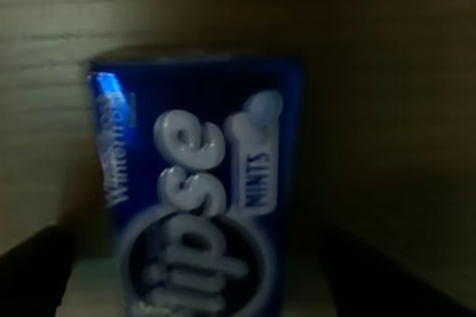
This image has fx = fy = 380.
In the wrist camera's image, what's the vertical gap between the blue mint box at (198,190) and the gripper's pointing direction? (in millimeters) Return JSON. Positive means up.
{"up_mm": 30}
